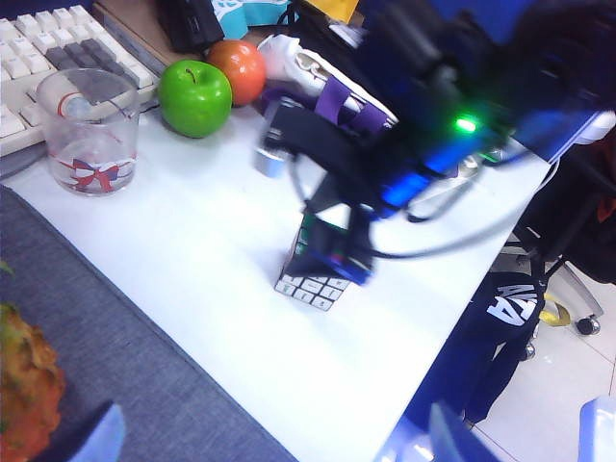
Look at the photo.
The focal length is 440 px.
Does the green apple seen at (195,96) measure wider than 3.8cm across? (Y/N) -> Y
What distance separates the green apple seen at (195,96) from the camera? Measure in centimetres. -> 46.3
